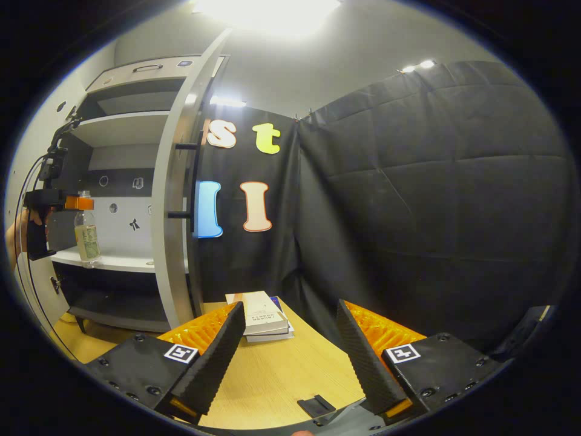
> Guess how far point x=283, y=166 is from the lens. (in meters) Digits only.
1.20
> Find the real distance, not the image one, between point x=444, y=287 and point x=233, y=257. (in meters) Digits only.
0.97
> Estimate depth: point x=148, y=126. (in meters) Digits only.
0.43
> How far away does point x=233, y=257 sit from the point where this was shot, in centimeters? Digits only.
93
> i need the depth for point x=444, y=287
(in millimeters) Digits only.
507
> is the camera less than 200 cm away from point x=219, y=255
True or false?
True.
